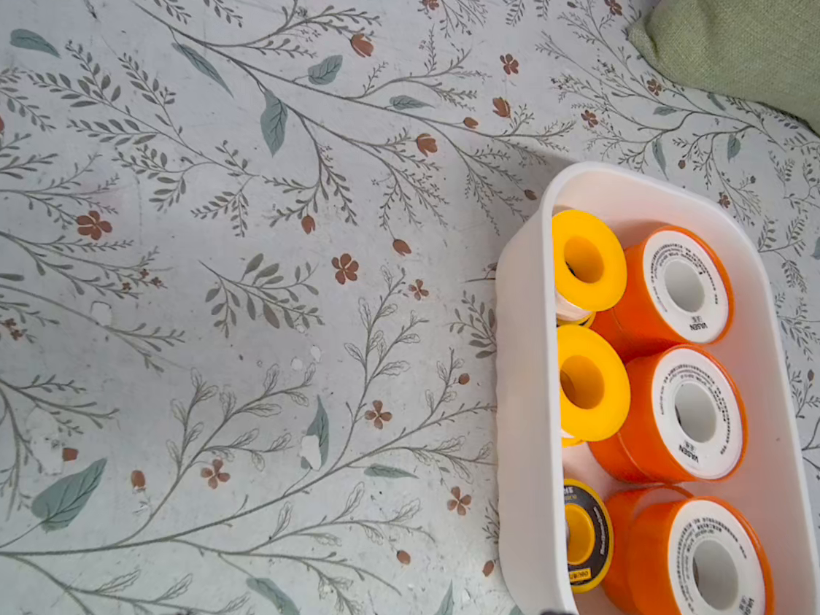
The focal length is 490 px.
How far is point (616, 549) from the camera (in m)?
0.266
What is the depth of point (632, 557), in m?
0.255
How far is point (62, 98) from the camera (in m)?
0.246
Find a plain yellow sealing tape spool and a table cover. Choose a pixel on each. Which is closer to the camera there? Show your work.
Plain yellow sealing tape spool: at (589, 260), depth ≈ 28.6 cm
Table cover: at (128, 187), depth ≈ 24.7 cm
Comparison: 24.7 < 28.6
Answer: table cover
